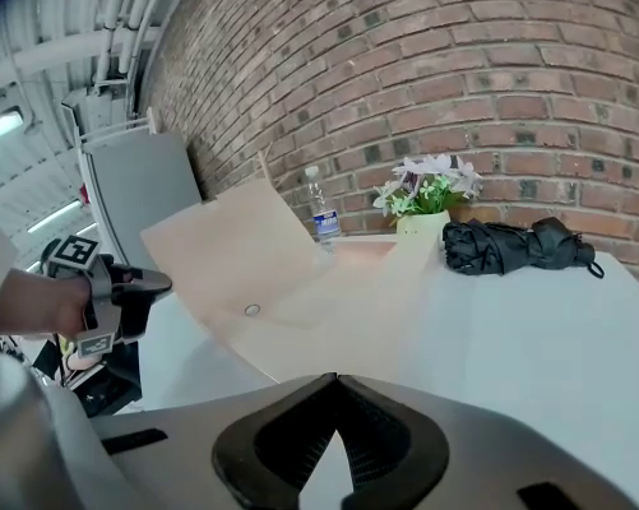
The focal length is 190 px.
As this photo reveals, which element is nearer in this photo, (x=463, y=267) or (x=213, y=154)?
(x=463, y=267)

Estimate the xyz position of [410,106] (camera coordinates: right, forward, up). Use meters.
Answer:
(0.197, 0.363, 0.347)

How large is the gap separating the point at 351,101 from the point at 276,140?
30.3 centimetres

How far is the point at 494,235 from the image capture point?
223 millimetres

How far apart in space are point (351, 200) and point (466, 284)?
403 millimetres

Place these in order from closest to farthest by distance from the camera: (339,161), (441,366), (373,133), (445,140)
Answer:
(441,366)
(445,140)
(373,133)
(339,161)

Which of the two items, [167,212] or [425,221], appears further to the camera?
[167,212]

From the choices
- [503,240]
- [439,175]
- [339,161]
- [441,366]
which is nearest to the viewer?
[441,366]

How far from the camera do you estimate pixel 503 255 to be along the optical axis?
20.9 centimetres

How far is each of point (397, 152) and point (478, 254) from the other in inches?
12.69

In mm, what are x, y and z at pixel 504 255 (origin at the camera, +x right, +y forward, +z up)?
(266, 209, 7)

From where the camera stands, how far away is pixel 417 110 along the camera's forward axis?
1.171 ft

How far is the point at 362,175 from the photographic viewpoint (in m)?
0.507

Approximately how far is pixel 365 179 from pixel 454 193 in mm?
248

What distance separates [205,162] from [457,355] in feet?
4.246

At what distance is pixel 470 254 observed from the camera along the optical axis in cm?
23.6

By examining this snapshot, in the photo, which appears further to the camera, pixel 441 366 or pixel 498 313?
pixel 498 313

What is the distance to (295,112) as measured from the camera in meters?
0.545

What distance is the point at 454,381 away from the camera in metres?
0.124

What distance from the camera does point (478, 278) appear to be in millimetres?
236

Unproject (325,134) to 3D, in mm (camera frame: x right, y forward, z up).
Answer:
(14, 519, 349)

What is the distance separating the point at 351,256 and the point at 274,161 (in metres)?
0.504

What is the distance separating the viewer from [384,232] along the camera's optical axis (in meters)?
0.537
